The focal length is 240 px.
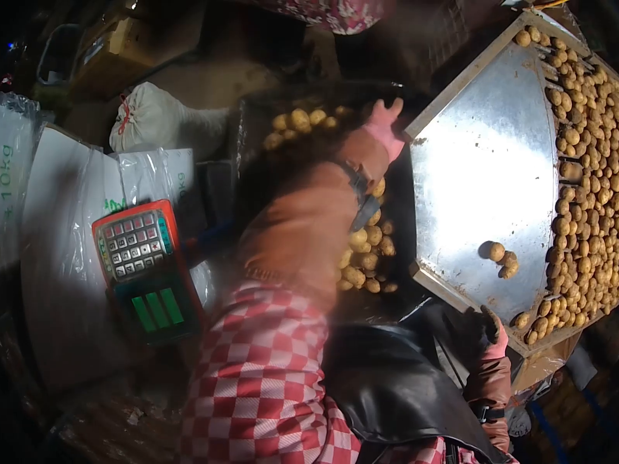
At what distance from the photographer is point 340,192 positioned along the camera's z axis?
281mm

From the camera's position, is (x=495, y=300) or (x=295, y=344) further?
(x=495, y=300)

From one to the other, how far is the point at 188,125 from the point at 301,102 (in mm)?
670

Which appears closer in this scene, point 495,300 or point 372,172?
point 372,172

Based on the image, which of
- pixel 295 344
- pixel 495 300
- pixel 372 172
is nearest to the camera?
pixel 295 344

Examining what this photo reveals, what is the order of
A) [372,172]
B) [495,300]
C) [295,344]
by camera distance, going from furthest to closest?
[495,300] → [372,172] → [295,344]

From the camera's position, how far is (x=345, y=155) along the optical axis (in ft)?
1.119

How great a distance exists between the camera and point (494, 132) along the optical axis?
0.363 metres

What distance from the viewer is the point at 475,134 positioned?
37.3 cm

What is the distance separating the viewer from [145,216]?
0.312 m

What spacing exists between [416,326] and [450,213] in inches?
12.68

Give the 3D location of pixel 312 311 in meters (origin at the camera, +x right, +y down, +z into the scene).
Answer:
(0.002, 0.067, 0.194)

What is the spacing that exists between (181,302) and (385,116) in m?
0.487

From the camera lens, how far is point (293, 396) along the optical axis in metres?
0.127

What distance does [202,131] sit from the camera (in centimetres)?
96.2

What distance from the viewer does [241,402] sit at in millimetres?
114

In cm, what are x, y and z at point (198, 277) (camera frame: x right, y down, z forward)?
(-28.4, 11.6, 55.3)

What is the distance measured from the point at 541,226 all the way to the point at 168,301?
33.03 inches

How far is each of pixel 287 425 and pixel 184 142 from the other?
103.7cm

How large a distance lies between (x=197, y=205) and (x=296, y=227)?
0.518 m

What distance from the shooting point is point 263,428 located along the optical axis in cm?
10.2

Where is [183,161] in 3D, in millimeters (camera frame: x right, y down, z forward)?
(-344, -191, 563)
